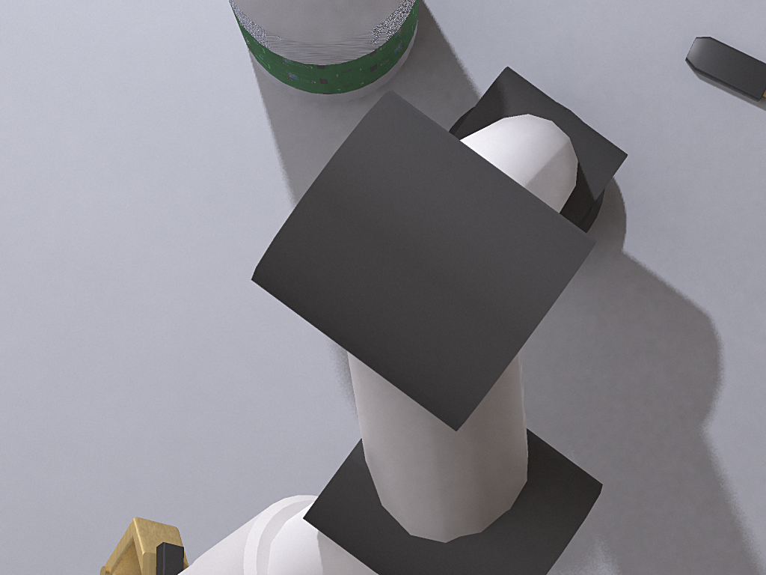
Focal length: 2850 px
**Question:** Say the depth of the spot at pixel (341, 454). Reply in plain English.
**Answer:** In camera coordinates, the spot at pixel (341, 454) has a depth of 1.41 m.

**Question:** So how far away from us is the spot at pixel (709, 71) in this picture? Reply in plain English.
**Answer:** The distance from the camera to the spot at pixel (709, 71) comes out to 1.41 m.

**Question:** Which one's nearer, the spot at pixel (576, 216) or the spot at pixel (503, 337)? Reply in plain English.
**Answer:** Looking at the spot at pixel (576, 216) and the spot at pixel (503, 337), what sits nearer the lens is the spot at pixel (503, 337).

